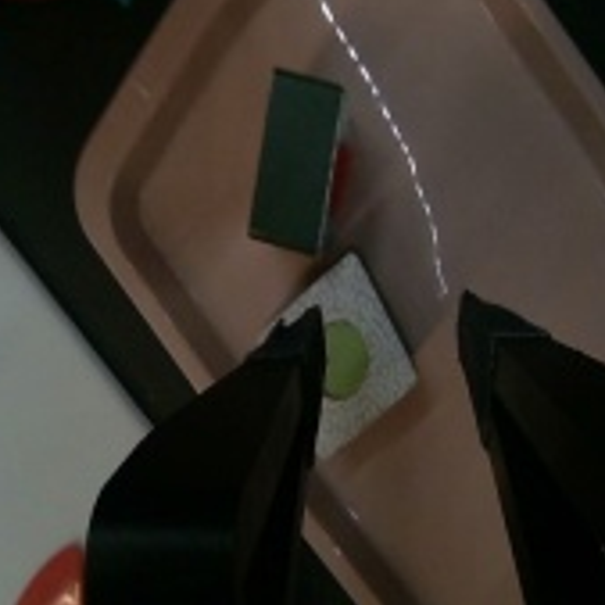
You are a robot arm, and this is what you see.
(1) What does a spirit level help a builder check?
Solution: It helps check whether a surface is perfectly horizontal or vertical.
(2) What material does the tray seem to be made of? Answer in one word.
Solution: Plastic
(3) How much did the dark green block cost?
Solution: The photo can't show what the dark green block cost.
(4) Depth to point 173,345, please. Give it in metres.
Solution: 0.186 meters
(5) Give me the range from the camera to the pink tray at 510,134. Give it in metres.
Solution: 0.177 meters
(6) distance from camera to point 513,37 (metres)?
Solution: 0.173 meters
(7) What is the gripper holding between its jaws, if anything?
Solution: Nothing, it seems
